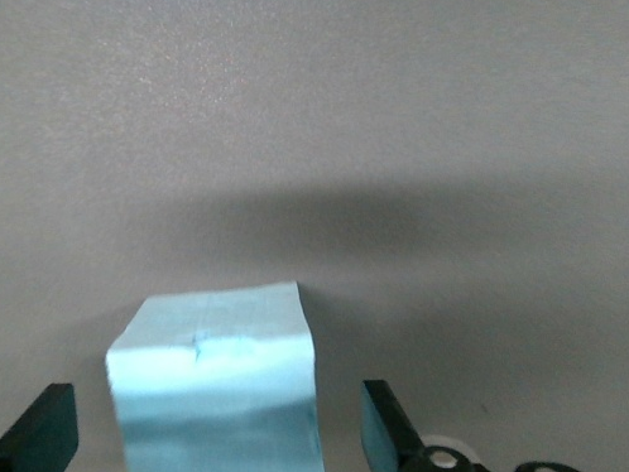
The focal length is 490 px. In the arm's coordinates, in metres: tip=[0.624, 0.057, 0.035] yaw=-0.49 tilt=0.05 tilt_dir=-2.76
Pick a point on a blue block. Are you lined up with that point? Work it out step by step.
Blue block: at (212, 369)
Spot straight below the gripper: (220, 413)
Gap right in the image ≈ 0.001 m
Gap up in the image ≈ 0.026 m
Image right, in the arm's axes = (cos(yaw), sin(yaw)) = (cos(-0.49), sin(-0.49)) = (0.882, -0.471)
Image up, in the arm's axes = (-sin(yaw), cos(yaw)) = (0.471, 0.882)
Move = gap right * image right + gap up * image up = 0.001 * (0.882, -0.471) + 0.026 * (0.471, 0.882) = (0.013, 0.022) m
Goal = tip + move = (0.624, 0.057) + (0.013, 0.022) = (0.637, 0.079) m
Length of the move = sqrt(0.013^2 + 0.022^2) = 0.026 m
Lined up (within 0.02 m)? 0.026 >= 0.02, so no
